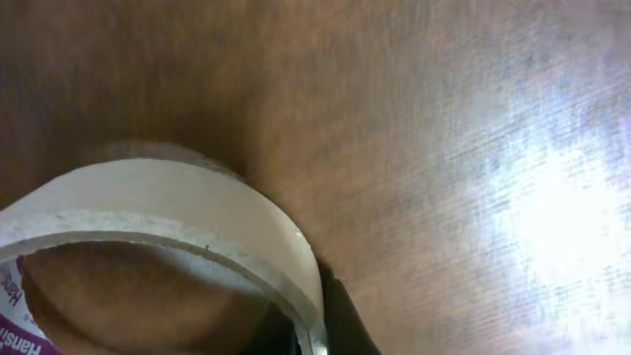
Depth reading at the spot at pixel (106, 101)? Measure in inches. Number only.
3.1
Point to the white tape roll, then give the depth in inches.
(169, 213), 2.6 inches
